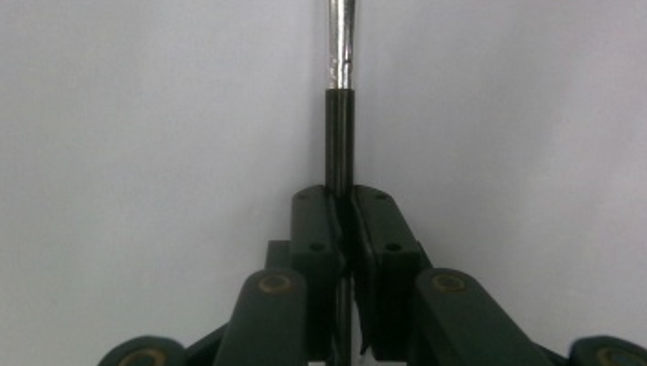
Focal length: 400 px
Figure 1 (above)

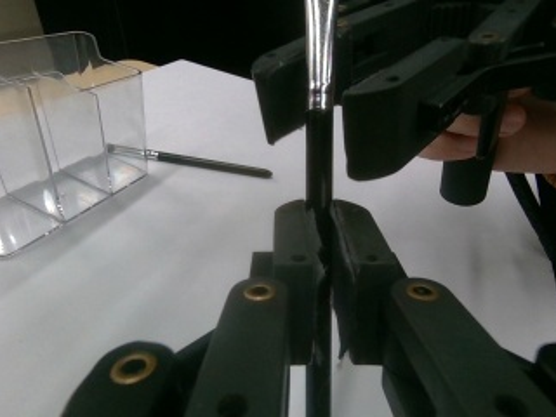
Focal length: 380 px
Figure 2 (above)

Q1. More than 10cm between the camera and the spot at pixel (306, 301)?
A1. No.

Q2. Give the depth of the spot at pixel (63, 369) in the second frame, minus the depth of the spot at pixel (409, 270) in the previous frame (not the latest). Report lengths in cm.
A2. 10.4cm.

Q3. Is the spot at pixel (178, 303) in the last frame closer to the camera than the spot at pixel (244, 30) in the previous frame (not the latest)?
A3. No.

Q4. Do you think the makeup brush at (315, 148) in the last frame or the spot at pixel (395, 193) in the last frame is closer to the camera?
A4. The makeup brush at (315, 148) in the last frame.

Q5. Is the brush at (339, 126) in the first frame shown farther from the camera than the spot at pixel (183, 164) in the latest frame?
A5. No.

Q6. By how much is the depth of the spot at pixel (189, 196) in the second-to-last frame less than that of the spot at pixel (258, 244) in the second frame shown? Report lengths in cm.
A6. 15.8cm.

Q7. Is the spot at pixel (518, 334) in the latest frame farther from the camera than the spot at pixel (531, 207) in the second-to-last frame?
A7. Yes.

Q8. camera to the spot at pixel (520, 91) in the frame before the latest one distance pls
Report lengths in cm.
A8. 11.0cm.

